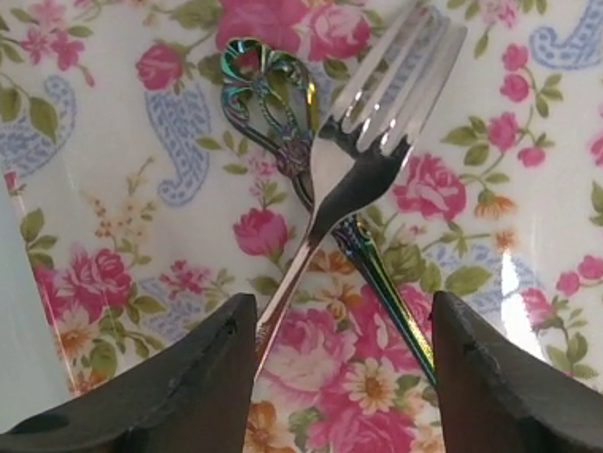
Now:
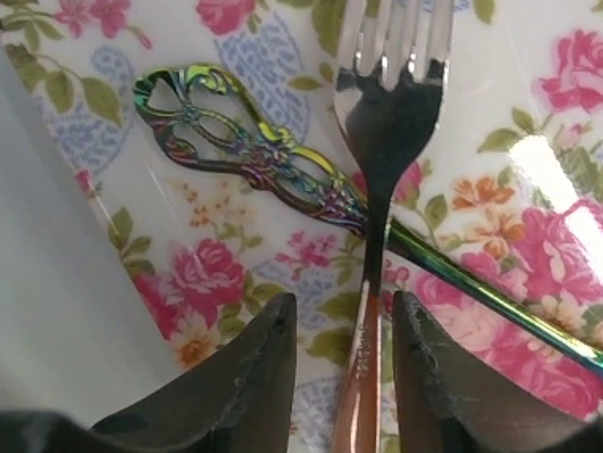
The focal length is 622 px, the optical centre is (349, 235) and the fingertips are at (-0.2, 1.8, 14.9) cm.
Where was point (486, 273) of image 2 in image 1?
[325, 328]
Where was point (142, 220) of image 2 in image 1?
[53, 221]
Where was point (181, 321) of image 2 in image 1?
[67, 312]
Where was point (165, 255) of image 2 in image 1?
[67, 254]
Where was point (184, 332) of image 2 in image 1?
[67, 322]
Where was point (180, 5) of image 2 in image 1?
[123, 59]
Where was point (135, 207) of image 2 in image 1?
[50, 210]
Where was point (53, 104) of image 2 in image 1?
[0, 113]
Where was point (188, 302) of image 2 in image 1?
[76, 297]
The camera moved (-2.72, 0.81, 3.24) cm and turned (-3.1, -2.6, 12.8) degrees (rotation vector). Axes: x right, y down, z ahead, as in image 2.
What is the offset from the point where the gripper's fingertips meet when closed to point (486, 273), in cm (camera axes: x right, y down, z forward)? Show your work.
Match in image 1: (325, 328)
Lens distortion: small
With the camera's turn undone = (325, 328) rotated by (3.1, 2.6, -12.8) degrees = (370, 294)
Parallax in x = 370 - 486 = -116 px
Pixels from centre = 370 - 349 = 21 px
Depth = (focal length * move right - pixels from centre * move ahead) / parallax = (622 * (-2.72) - 21 * 3.24) / (-116) = (-1691.84 - 68.04) / (-116) = -1759.88 / (-116) = 15.2 cm
Right of the camera = (x - centre x) * depth / focal length = (486 - 349) * 15.2 / 622 = 3.3 cm
Down from the camera = (y - centre y) * depth / focal length = (273 - 235) * 15.2 / 622 = 0.9 cm
From the fingertips = (right, down, depth) - fingertips = (3.3, 0.9, 15.2) - (-0.2, 1.8, 14.9) = (3.5, -0.9, 0.3) cm
Between the fingers? maybe
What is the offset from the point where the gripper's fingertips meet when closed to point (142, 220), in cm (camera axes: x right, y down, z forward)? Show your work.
Match in image 1: (53, 221)
Lens distortion: small
With the camera's turn undone = (53, 221) rotated by (3.1, 2.6, -12.8) degrees = (87, 250)
Parallax in x = 87 - 142 = -55 px
Pixels from centre = 87 - 349 = -262 px
Depth = (focal length * move right - pixels from centre * move ahead) / parallax = (622 * (-2.72) - (-262) * 3.24) / (-55) = (-1691.84 - (-848.88)) / (-55) = -842.96 / (-55) = 15.3 cm
Right of the camera = (x - centre x) * depth / focal length = (142 - 349) * 15.3 / 622 = -5.1 cm
Down from the camera = (y - centre y) * depth / focal length = (220 - 235) * 15.3 / 622 = -0.4 cm
From the fingertips = (right, down, depth) - fingertips = (-5.1, -0.4, 15.3) - (-0.2, 1.8, 14.9) = (-4.9, -2.2, 0.4) cm
Between the fingers? no
